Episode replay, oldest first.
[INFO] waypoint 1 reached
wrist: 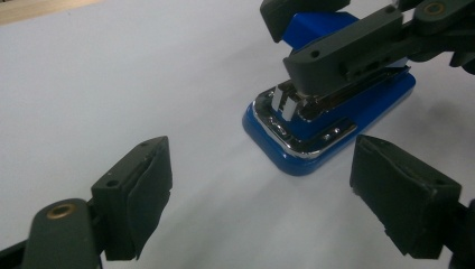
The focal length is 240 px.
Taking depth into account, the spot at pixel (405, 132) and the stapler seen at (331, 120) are 6.3 centimeters apart.
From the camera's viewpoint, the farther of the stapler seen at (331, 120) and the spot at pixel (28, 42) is the spot at pixel (28, 42).
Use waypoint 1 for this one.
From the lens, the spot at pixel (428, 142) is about 16.1 centimeters away.
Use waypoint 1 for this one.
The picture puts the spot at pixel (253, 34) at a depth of 22.7 centimeters.
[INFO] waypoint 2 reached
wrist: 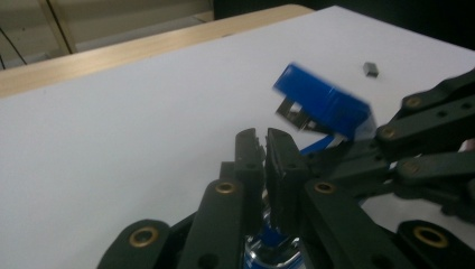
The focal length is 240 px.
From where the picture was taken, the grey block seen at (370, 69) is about 29.4 centimeters away.
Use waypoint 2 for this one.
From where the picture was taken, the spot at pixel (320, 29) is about 39.3 centimeters away.
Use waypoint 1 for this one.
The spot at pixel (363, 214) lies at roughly 12.9 centimeters from the camera.
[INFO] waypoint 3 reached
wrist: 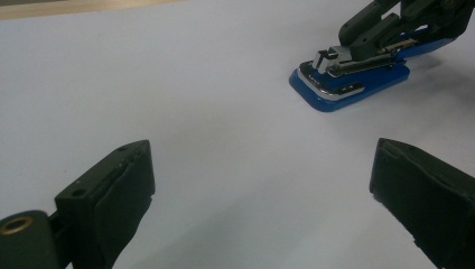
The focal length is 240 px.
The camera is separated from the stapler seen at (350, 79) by 22.8 centimeters.
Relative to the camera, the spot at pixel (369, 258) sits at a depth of 14.1 centimeters.
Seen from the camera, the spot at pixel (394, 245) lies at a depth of 14.7 centimeters.
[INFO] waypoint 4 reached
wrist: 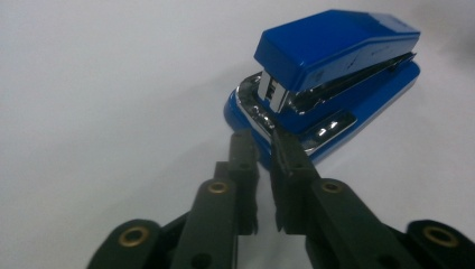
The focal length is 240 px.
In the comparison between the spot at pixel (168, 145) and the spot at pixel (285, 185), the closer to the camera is the spot at pixel (285, 185).
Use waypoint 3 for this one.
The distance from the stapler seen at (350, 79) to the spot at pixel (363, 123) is 4.5 centimeters.
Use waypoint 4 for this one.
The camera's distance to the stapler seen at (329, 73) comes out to 8.2 centimeters.
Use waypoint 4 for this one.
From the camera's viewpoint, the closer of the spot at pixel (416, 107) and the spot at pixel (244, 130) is the spot at pixel (244, 130).
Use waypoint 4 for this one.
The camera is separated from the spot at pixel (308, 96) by 9.6 centimeters.
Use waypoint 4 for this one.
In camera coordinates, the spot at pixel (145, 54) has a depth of 16.0 centimeters.
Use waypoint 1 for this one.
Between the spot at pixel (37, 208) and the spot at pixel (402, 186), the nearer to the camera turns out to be the spot at pixel (402, 186).
